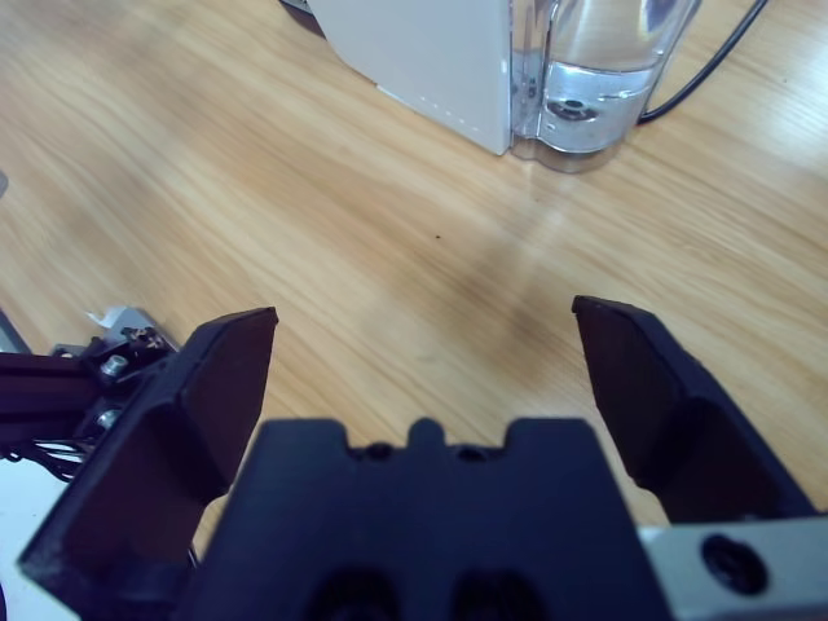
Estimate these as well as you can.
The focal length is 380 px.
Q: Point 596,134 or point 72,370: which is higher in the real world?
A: point 72,370
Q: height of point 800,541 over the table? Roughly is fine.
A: ~21cm
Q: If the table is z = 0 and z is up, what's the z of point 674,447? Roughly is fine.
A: ~18cm
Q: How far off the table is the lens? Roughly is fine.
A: ~27cm
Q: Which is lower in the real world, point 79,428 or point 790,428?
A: point 790,428
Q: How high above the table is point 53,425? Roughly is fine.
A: ~7cm
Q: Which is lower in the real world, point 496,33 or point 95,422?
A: point 95,422
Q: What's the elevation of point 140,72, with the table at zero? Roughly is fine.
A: ~0cm
